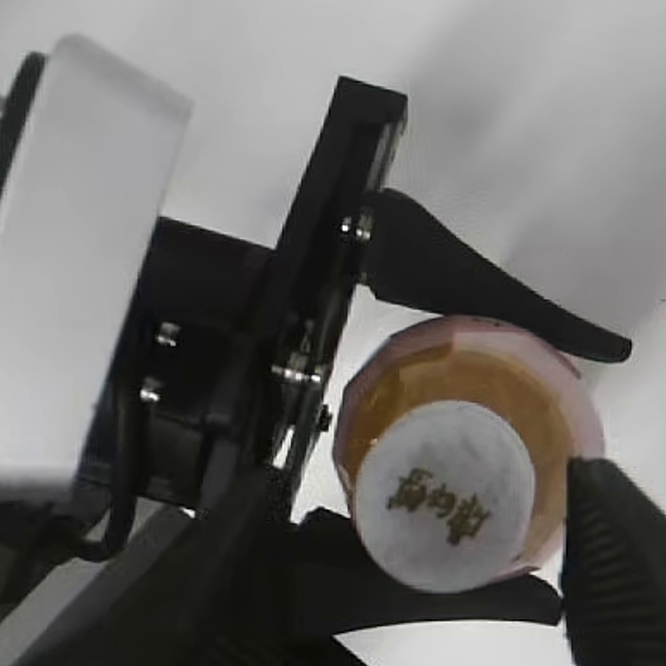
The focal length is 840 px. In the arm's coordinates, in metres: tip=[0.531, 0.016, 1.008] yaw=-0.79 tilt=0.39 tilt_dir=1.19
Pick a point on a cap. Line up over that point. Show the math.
Cap: pixel (448, 494)
Where the gripper would land: (441, 501)
Error right in the image ≈ 0.001 m
Error up in the image ≈ 0.001 m
Image right, in the arm's axes = (cos(yaw), sin(yaw)) = (cos(-0.79), sin(-0.79)) = (0.704, -0.710)
Image up, in the arm's axes = (-sin(yaw), cos(yaw)) = (0.710, 0.704)
Move = error right × image right + error up × image up = 0.001 × (0.704, -0.710) + 0.001 × (0.710, 0.704) = (0.001, 0.000) m
Target = tip + move = (0.531, 0.016) + (0.001, 0.000) = (0.532, 0.016) m
Length of the move = √(0.001² + 0.000²) = 0.001 m
Lined up before the move (within 0.02 m)? 0.001 < 0.02, so yes
